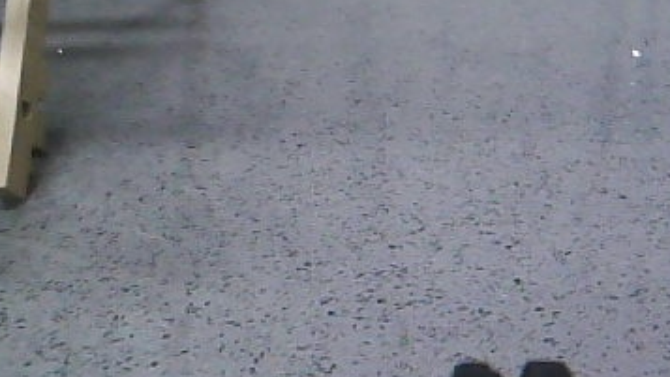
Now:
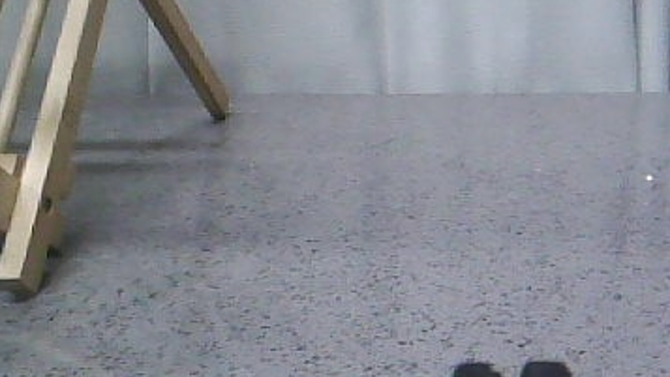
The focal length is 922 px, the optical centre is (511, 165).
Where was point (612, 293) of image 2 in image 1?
[598, 187]
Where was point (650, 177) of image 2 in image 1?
[637, 52]
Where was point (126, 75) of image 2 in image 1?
out of view
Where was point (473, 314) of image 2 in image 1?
[461, 213]
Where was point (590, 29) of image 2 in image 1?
out of view
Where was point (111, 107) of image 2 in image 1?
out of view
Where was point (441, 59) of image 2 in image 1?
out of view
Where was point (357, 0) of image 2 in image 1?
out of view
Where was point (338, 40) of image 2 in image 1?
out of view
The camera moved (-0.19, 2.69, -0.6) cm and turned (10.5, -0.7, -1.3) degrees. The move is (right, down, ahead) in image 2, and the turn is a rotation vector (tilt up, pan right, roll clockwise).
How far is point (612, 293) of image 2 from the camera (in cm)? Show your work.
Same point in image 1: (598, 187)
Lens distortion: small
Without the rotation = (598, 187) rotated by (-10.5, 0.7, 1.3) degrees = (609, 361)
Parallax in y = 361 - 293 = 68 px
Pixels from centre = 361 - 165 = 196 px
Depth = (focal length · move down - pixels from centre · move ahead) / parallax = (922 · 2.69 - 196 · (-0.6)) / 68 = (2480.18 - (-117.6)) / 68 = 2597.78 / 68 = 38.2 cm
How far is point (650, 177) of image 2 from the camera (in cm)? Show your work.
Same point in image 1: (637, 52)
Lens distortion: small
Without the rotation = (637, 52) rotated by (-10.5, 0.7, 1.3) degrees = (648, 225)
Parallax in y = 225 - 177 = 48 px
Pixels from centre = 225 - 165 = 60 px
Depth = (focal length · move down - pixels from centre · move ahead) / parallax = (922 · 2.69 - 60 · (-0.6)) / 48 = (2480.18 - (-36)) / 48 = 2516.18 / 48 = 52.4 cm
